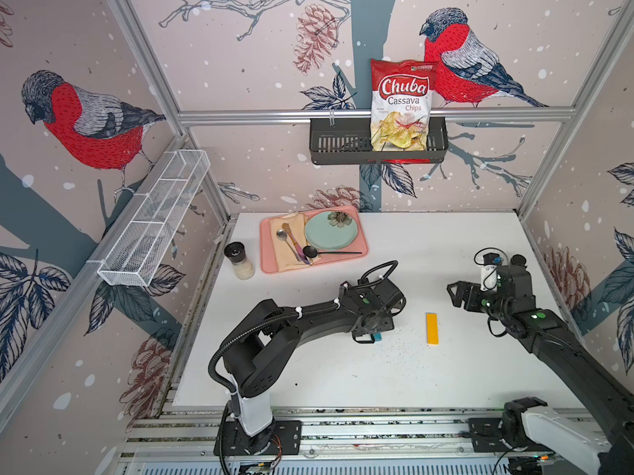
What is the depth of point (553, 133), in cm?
100.2
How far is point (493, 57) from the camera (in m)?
0.851
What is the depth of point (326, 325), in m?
0.553
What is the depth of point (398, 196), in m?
1.222
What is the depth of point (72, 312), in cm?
57.3
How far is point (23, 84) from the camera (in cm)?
53.8
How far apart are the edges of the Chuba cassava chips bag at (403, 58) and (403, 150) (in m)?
0.240
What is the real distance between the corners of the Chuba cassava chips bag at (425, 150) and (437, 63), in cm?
22.8
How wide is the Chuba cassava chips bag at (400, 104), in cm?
16.8
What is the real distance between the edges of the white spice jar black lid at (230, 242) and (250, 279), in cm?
14.3
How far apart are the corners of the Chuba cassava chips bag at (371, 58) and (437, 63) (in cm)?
18.2
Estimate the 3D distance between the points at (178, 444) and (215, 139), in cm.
86.2
